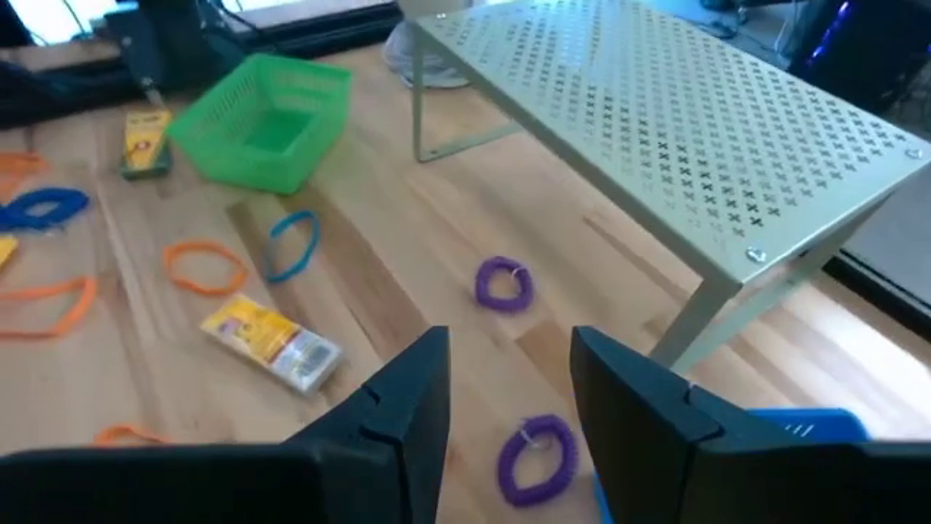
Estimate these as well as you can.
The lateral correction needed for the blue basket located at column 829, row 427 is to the right.
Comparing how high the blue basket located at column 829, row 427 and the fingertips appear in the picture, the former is lower.
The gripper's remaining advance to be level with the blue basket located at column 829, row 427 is 11.6 cm.
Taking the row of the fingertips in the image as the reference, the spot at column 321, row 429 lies below it.
